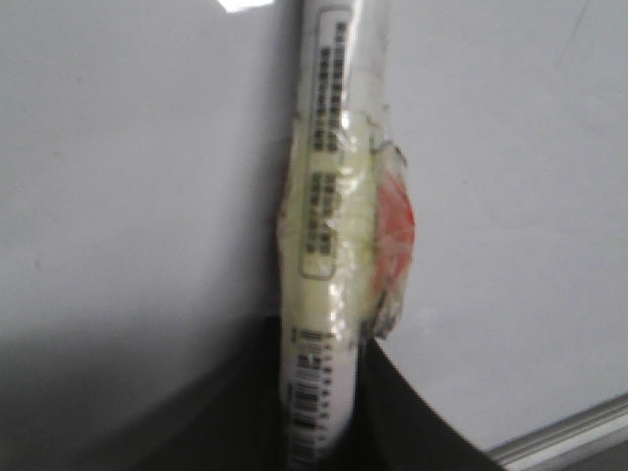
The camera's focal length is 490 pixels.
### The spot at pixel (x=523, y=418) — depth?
~16.0cm

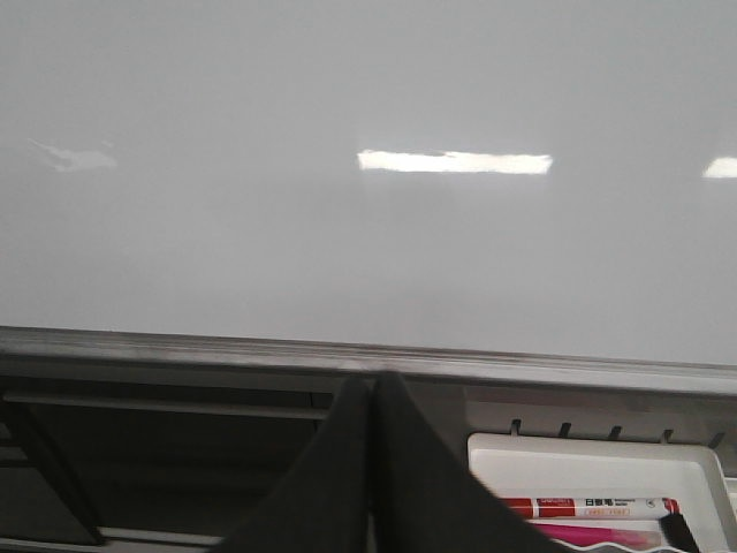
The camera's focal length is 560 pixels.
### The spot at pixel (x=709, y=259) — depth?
~33.3cm

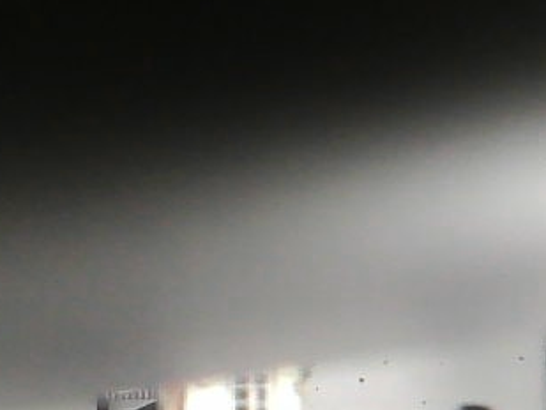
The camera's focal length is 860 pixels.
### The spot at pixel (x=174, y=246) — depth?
~7.1cm

